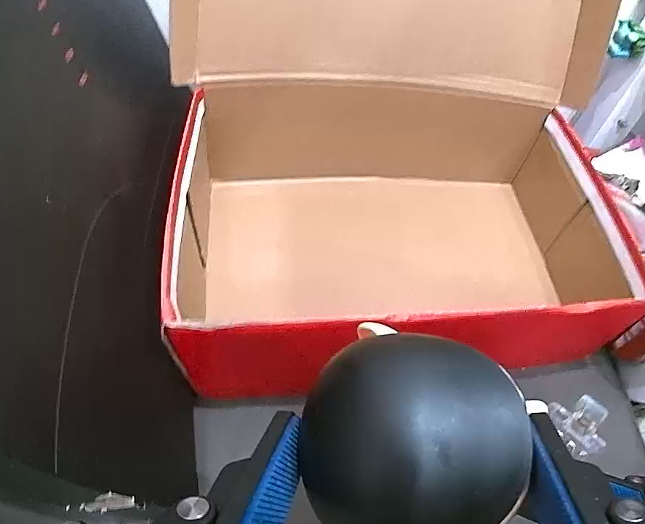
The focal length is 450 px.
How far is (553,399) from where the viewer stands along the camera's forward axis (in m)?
0.301

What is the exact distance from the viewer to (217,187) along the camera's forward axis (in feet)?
1.321

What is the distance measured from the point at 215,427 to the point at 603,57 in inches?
16.36

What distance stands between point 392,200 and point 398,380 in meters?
0.331

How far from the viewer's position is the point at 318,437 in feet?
0.325

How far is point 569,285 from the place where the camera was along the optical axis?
1.135 feet

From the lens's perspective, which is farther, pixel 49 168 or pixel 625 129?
pixel 625 129

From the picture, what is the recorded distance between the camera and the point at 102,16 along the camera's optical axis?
0.236 metres

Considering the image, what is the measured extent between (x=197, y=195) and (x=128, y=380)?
0.155 m

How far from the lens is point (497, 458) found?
8.3 cm

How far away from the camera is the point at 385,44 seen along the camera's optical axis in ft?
1.037

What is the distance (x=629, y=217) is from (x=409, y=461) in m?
0.308

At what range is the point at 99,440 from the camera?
166 millimetres

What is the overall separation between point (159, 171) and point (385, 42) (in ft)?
0.626

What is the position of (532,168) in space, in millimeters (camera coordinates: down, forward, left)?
(-97, 398, -202)

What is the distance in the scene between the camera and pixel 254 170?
400 mm

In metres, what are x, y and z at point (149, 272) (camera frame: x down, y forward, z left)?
(0.004, 0.256, 0.105)

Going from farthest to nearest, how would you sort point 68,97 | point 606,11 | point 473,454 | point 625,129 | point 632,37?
point 625,129, point 632,37, point 606,11, point 68,97, point 473,454

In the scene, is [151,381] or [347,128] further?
[347,128]

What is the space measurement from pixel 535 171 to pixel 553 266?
9.7 centimetres

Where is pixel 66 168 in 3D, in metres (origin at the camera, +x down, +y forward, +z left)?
(-0.048, 0.191, 0.127)

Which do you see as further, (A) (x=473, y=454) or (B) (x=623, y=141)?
(B) (x=623, y=141)

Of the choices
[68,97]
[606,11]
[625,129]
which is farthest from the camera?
[625,129]
